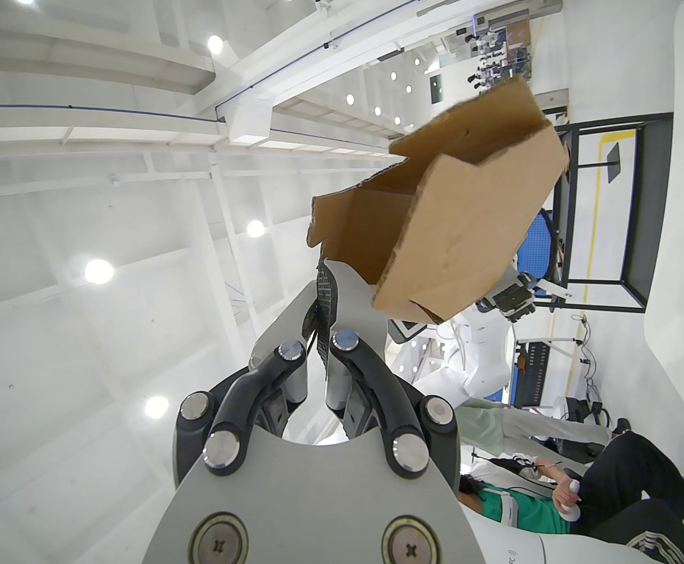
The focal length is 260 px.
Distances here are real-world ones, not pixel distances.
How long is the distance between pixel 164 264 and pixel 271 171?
2.086 m

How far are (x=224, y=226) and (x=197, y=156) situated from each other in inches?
38.22

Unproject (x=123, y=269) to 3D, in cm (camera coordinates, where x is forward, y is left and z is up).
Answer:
(300.7, 231.1, 7.1)

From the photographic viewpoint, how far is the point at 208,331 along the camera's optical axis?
11.783 feet

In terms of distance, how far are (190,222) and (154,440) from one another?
273.9cm

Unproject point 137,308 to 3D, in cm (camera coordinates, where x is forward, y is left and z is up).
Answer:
(309.2, 219.9, -39.3)

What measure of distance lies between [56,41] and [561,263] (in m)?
4.200

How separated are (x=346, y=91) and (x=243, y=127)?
220.1 centimetres

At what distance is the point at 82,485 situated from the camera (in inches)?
103.21

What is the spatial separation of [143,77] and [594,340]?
211.37 inches

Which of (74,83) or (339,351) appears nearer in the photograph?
(339,351)

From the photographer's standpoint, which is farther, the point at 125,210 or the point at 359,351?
the point at 125,210

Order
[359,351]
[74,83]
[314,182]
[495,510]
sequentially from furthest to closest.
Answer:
1. [314,182]
2. [74,83]
3. [495,510]
4. [359,351]

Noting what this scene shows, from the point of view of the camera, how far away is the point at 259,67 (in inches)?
121.90

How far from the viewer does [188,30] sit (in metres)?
2.956

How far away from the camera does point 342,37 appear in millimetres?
2907

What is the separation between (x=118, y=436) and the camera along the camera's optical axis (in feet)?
9.478

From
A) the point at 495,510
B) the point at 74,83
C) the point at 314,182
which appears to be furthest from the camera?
the point at 314,182

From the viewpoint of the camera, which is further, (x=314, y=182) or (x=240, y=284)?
(x=314, y=182)

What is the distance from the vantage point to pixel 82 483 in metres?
2.622

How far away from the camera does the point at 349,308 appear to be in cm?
10.2

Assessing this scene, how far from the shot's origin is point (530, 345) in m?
2.312

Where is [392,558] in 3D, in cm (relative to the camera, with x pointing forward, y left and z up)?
(4.4, -1.3, -5.2)
